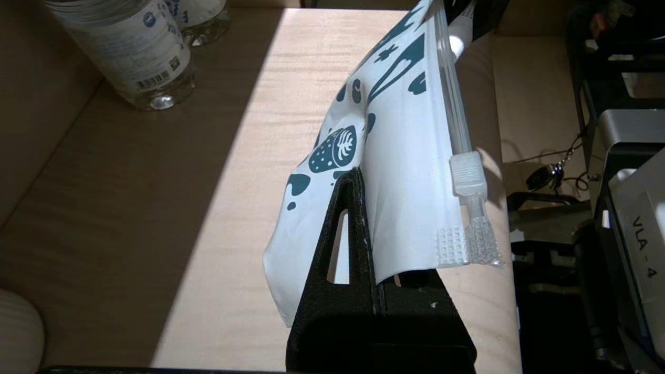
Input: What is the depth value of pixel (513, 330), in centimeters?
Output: 19.6 cm
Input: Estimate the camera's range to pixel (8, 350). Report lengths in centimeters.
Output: 17.6 cm
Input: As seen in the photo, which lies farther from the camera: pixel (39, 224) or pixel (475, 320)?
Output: pixel (39, 224)
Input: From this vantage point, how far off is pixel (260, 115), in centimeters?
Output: 28.4 cm
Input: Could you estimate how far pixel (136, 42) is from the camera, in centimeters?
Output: 24.1 cm
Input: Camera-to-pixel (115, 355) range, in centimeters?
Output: 19.5 cm
